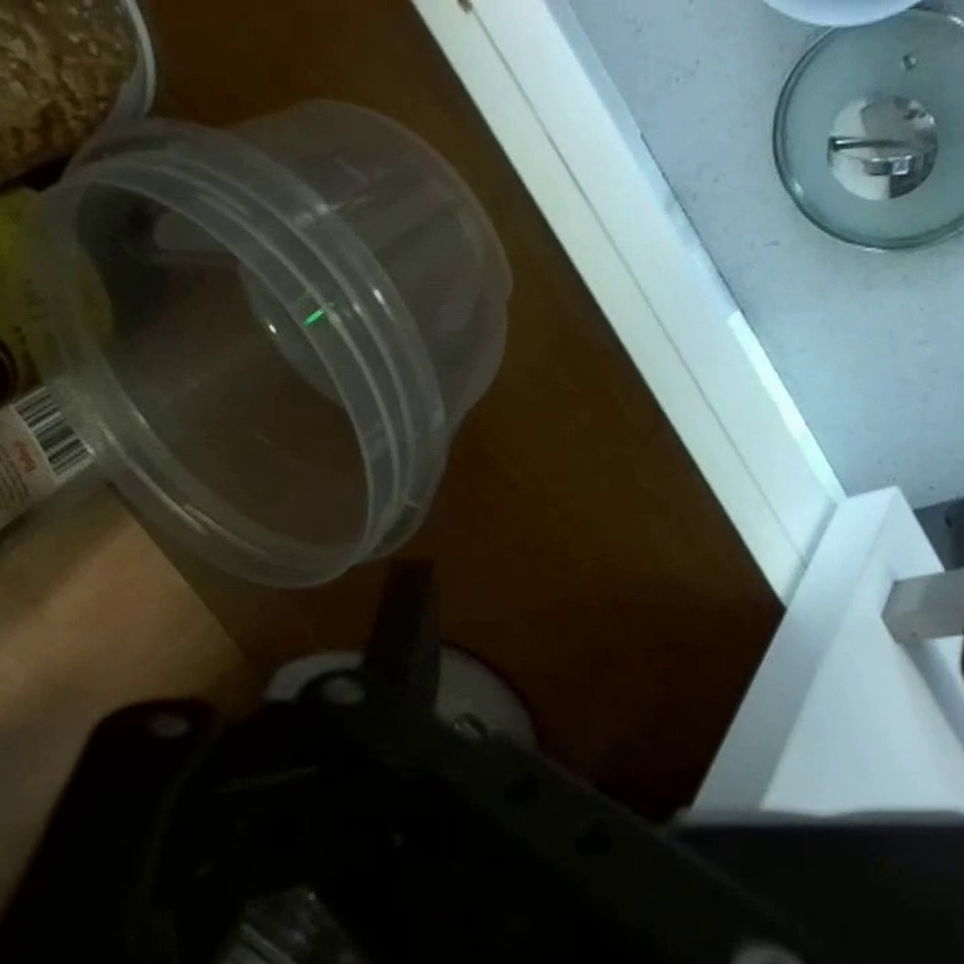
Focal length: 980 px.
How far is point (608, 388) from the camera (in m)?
0.262
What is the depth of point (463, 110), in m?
0.237
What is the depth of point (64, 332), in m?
0.263
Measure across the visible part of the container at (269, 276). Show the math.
Real span ≈ 12.6 cm
Opposite edges: (146, 522), (356, 107)
Span in the image = √((356 − 146)² + (522 − 107)²) = 465 px
